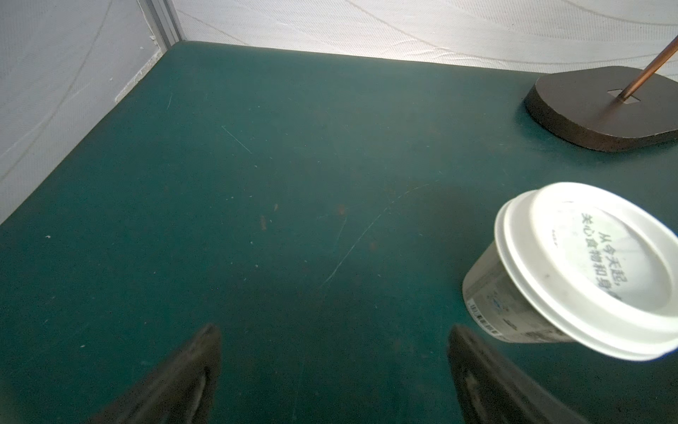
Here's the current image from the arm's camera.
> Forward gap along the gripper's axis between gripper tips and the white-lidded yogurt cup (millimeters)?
10 millimeters
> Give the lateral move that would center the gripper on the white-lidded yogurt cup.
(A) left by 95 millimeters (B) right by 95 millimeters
B
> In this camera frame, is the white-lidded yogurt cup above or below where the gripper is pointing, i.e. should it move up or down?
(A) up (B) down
A
